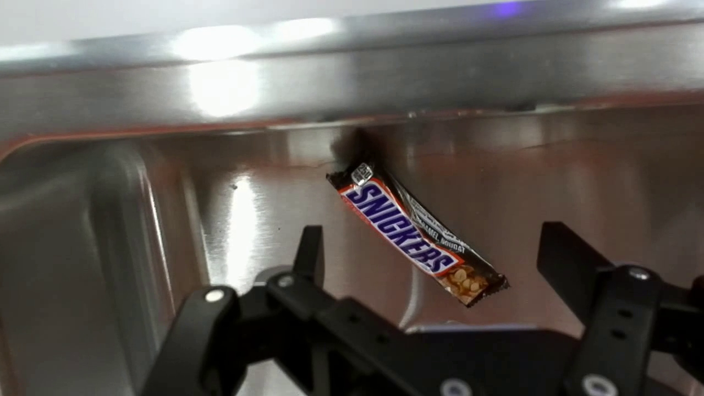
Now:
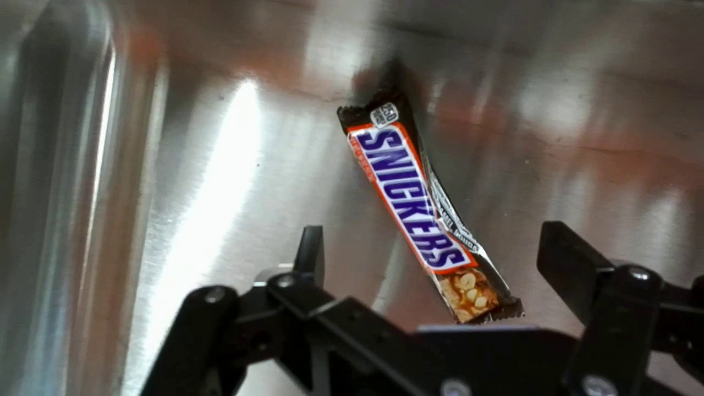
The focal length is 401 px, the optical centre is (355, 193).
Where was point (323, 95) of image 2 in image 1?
[311, 165]
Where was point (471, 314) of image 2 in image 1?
[470, 297]
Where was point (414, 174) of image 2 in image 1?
[397, 211]
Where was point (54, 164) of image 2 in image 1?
[135, 277]
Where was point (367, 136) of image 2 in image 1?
[354, 193]
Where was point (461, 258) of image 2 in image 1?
[450, 261]
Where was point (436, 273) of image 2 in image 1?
[436, 275]
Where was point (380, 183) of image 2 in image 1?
[374, 224]
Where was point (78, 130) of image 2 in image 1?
[143, 247]
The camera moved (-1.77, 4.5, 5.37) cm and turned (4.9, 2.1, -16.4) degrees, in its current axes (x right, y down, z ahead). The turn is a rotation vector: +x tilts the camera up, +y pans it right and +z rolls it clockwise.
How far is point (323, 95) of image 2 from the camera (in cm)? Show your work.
Same point in image 1: (311, 165)
Lens distortion: small
With the camera's turn undone = (311, 165) rotated by (-4.9, -2.1, 16.4) degrees = (301, 185)
Parallax in y = 185 - 95 = 90 px
Pixels from centre = 185 - 193 = -8 px
Depth = (focal length * move down - pixels from centre * move ahead) / parallax = (401 * 4.5 - (-8) * 5.37) / 90 = (1804.5 - (-42.96)) / 90 = 1847.46 / 90 = 20.5 cm
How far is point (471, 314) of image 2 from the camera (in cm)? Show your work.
Same point in image 1: (470, 297)
Lens distortion: small
With the camera's turn undone = (470, 297) rotated by (-4.9, -2.1, 16.4) degrees = (418, 360)
Parallax in x = 418 - 471 = -53 px
Pixels from centre = 418 - 355 = 63 px
Depth = (focal length * move right - pixels from centre * move ahead) / parallax = (401 * (-1.77) - 63 * 5.37) / (-53) = (-709.77 - 338.31) / (-53) = -1048.08 / (-53) = 19.8 cm
